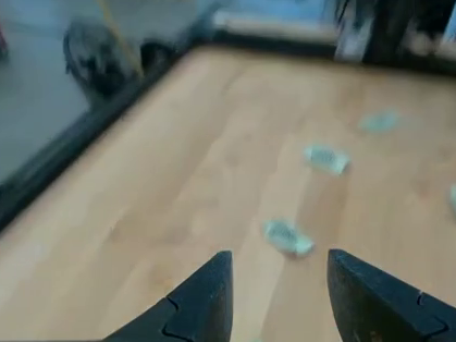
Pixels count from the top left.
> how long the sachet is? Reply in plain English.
The length of the sachet is about 6 cm.
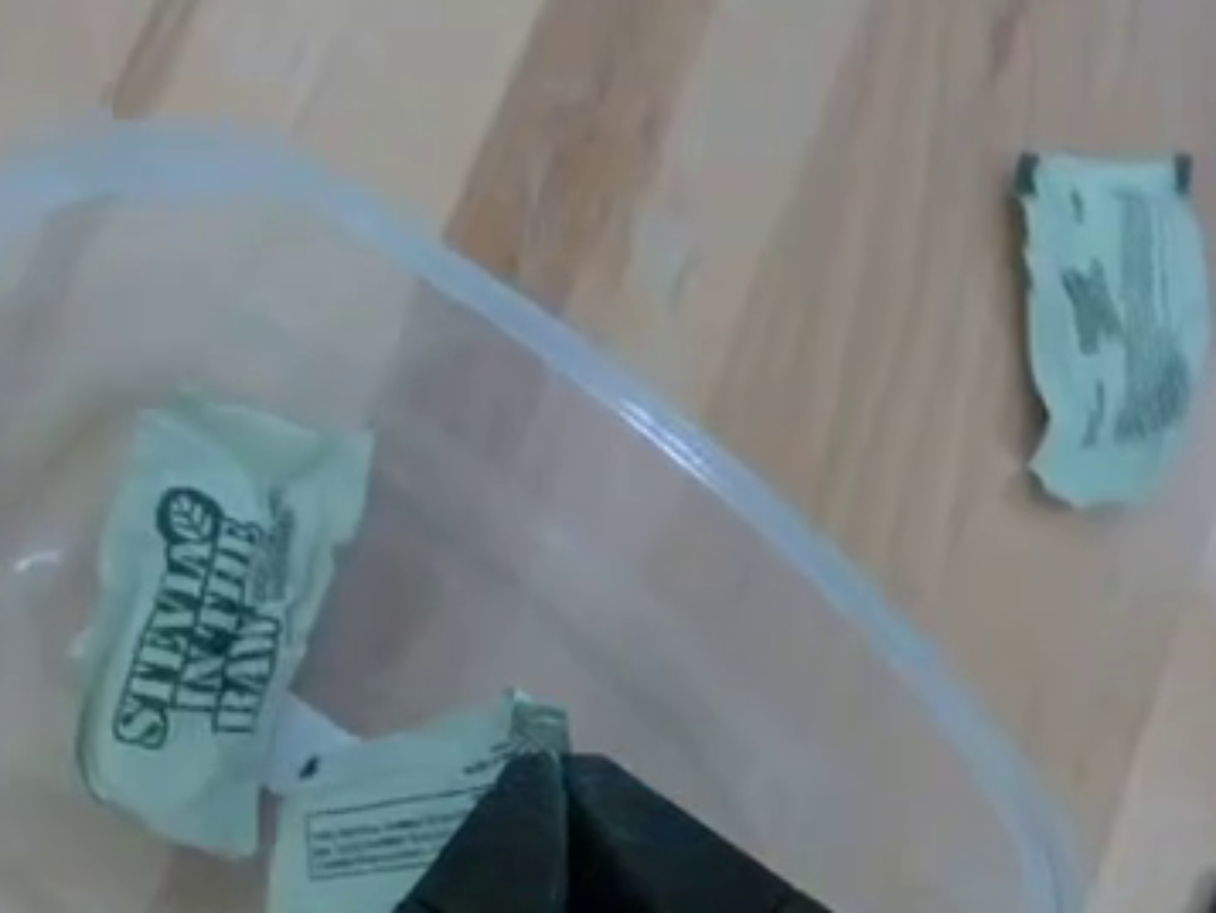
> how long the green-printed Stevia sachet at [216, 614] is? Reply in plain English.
The length of the green-printed Stevia sachet at [216, 614] is about 5 cm.
